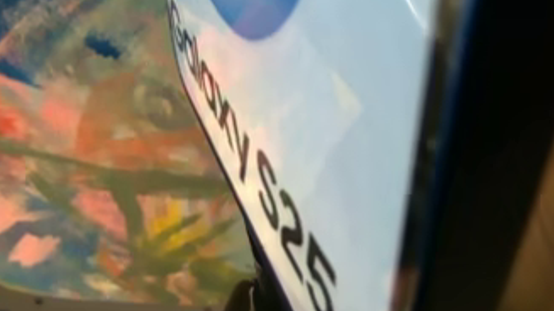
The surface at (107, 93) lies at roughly 95.6cm from the camera.
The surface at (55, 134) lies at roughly 101.2cm from the camera.
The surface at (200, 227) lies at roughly 129.5cm from the camera.
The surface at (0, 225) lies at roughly 119.7cm from the camera.
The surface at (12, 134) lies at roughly 99.8cm from the camera.
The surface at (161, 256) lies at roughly 136.5cm from the camera.
